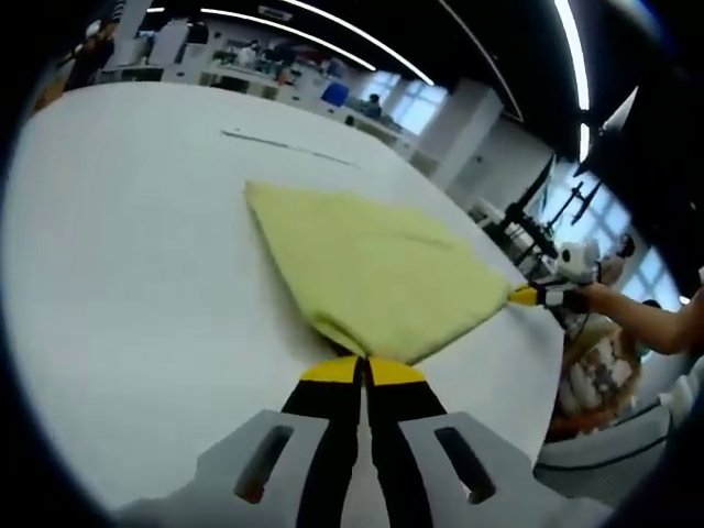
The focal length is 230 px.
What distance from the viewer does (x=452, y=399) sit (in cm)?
14.4

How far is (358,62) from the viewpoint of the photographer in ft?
14.897

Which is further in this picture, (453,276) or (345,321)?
(453,276)

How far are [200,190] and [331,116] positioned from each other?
2.444 m

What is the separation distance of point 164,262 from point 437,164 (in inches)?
168.20

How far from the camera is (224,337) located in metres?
0.106

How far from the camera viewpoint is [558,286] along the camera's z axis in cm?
28.9

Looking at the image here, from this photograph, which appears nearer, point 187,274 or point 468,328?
point 187,274

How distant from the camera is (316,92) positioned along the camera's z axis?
192.2 cm

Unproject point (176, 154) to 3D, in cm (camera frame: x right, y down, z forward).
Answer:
(-22.6, -12.9, 19.6)

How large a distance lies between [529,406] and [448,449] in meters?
0.233

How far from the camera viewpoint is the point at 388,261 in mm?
231

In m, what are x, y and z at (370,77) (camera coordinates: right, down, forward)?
(0.231, -4.922, 4.879)

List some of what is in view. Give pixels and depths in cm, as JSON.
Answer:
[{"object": "yellow garment", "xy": [374, 270], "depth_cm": 20.7}]

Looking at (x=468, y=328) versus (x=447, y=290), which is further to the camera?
(x=447, y=290)

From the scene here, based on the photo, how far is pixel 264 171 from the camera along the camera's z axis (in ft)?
0.869

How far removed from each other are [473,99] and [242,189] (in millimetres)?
4569

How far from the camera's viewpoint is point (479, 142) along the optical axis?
3.678 m
